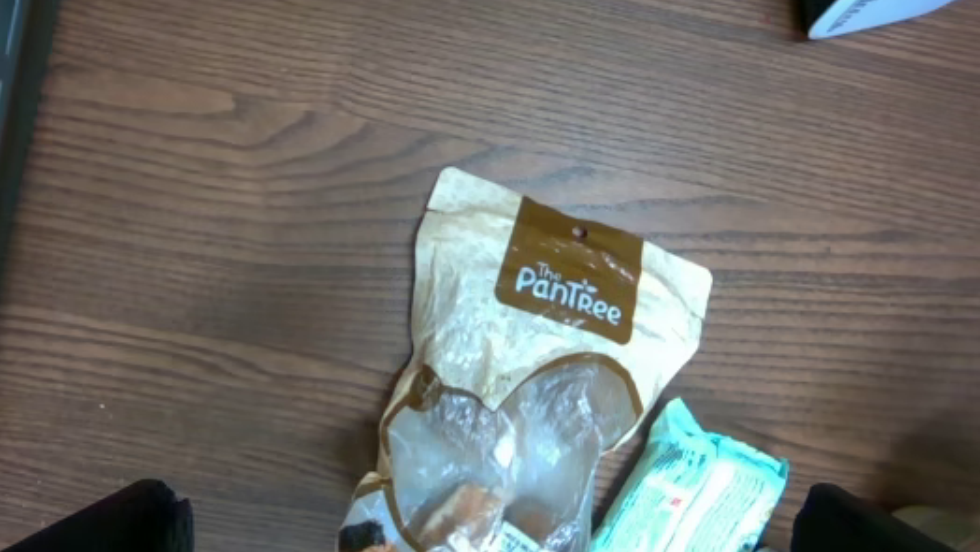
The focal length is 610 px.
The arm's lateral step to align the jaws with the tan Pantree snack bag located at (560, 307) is 4.1 centimetres to the right.
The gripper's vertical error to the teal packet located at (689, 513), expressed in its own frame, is 15.5 centimetres down.
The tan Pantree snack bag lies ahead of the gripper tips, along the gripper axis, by 18.5 centimetres.
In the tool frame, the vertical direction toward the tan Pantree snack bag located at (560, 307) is down.
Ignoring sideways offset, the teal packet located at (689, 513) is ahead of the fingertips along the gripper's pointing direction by 15.5 centimetres.
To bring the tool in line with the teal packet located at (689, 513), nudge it right.
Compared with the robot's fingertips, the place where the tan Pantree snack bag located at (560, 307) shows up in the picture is higher.
